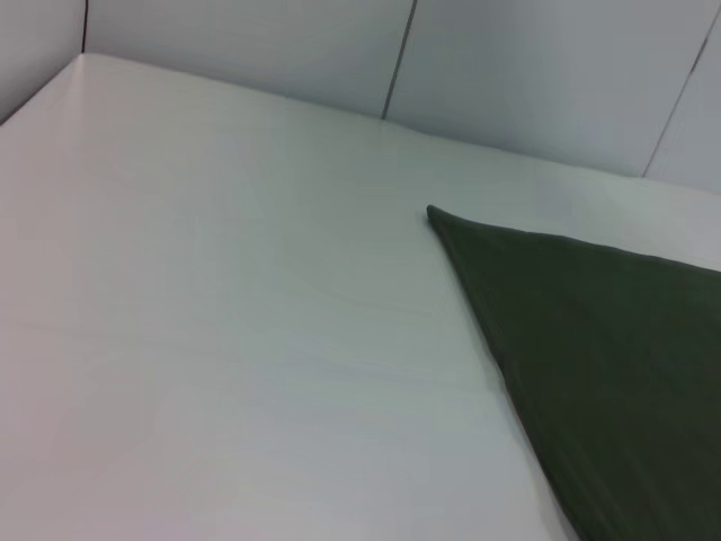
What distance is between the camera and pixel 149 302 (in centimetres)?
39.7

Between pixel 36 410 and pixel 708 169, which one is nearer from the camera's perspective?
pixel 36 410

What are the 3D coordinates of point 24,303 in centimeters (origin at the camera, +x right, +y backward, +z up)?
(-17.4, -36.7, -1.5)

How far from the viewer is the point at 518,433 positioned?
375 mm

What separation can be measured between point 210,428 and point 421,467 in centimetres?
10.2

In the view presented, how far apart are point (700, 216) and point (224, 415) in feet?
2.517

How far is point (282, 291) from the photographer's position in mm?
448

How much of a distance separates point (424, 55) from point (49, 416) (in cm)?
71.8

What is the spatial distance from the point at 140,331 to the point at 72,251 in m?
0.092

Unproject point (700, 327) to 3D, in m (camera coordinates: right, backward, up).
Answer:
(0.283, -0.566, -0.043)

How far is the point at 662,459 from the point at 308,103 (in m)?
0.651

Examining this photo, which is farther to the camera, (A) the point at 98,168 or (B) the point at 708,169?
(B) the point at 708,169

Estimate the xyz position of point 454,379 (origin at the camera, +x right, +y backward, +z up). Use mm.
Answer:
(60, -406, -62)

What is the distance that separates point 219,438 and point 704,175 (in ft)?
3.059

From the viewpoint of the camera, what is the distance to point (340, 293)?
465 millimetres

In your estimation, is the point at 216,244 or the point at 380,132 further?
the point at 380,132

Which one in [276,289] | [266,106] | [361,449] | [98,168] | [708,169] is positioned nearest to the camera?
[361,449]

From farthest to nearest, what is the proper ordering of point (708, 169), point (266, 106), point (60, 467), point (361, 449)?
point (708, 169) → point (266, 106) → point (361, 449) → point (60, 467)

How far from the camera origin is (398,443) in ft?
1.121

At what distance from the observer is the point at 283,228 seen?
53.8 cm

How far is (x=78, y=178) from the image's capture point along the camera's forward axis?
1.714 ft

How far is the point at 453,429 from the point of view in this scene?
363 millimetres

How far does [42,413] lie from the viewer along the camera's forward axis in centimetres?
30.0
